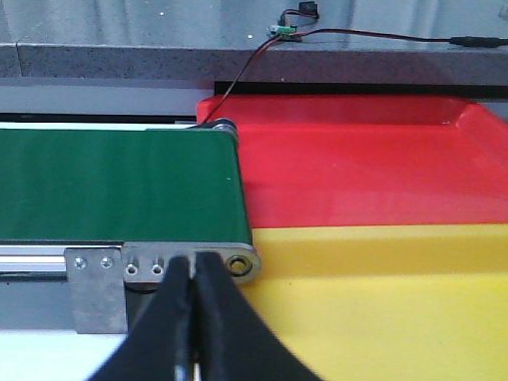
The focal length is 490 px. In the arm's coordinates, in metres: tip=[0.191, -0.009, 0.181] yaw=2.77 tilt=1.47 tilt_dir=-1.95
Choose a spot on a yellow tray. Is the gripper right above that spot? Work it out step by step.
Yellow tray: at (396, 312)
Going straight down, the gripper lands: below the image
Gap right in the image: about 0.131 m
Gap up in the image: about 0.160 m
Image right, in the arm's axes = (cos(yaw), sin(yaw)) = (cos(2.77), sin(2.77)) = (-0.932, 0.363)
Image up, in the arm's axes = (-sin(yaw), cos(yaw)) = (-0.363, -0.932)
Move = gap right * image right + gap up * image up = 0.131 * (-0.932, 0.363) + 0.160 * (-0.363, -0.932) = (-0.180, -0.102) m
Goal = tip + move = (0.191, -0.009) + (-0.180, -0.102) = (0.011, -0.111) m
Distance to move = sqrt((-0.180)^2 + (-0.102)^2) = 0.207 m
Lined up (within 0.02 m)? 0.207 >= 0.02, so no
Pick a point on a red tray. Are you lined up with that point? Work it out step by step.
Red tray: at (327, 160)
Going straight down, the gripper lands: below the image
Gap right in the image: about 0.137 m
Gap up in the image: about 0.374 m
Image right, in the arm's axes = (cos(yaw), sin(yaw)) = (cos(2.77), sin(2.77)) = (-0.932, 0.363)
Image up, in the arm's axes = (-sin(yaw), cos(yaw)) = (-0.363, -0.932)
Move = gap right * image right + gap up * image up = 0.137 * (-0.932, 0.363) + 0.374 * (-0.363, -0.932) = (-0.263, -0.299) m
Goal = tip + move = (0.191, -0.009) + (-0.263, -0.299) = (-0.072, -0.308) m
Distance to move = sqrt((-0.263)^2 + (-0.299)^2) = 0.398 m
Lined up (within 0.02 m)? 0.398 >= 0.02, so no
